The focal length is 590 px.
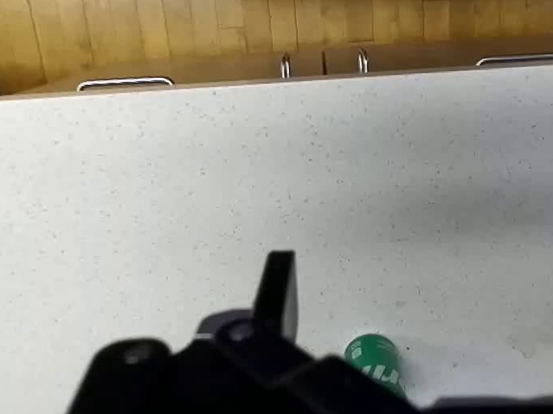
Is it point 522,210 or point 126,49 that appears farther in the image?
point 126,49

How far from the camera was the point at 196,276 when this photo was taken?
58.3 centimetres

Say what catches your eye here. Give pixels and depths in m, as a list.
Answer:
- can (376, 358): 0.574 m

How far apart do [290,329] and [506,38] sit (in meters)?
1.341

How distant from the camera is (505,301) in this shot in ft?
1.884

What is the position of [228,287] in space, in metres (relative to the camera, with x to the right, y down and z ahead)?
(-0.046, 0.079, 0.586)

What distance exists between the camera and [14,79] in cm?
140.9

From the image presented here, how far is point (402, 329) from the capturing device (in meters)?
0.595

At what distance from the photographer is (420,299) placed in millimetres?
581

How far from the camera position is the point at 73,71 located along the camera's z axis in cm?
139.1

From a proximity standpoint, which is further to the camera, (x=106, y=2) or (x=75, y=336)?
(x=106, y=2)

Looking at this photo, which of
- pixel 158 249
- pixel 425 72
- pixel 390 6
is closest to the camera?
pixel 425 72

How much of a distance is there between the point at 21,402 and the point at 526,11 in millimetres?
1225

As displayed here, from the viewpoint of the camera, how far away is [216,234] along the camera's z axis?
0.568 m

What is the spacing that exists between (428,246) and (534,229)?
103 millimetres

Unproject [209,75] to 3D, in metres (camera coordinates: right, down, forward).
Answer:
(-0.126, -0.255, 1.164)

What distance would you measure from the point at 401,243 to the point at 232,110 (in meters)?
0.201

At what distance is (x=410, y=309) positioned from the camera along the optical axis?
23.06 inches
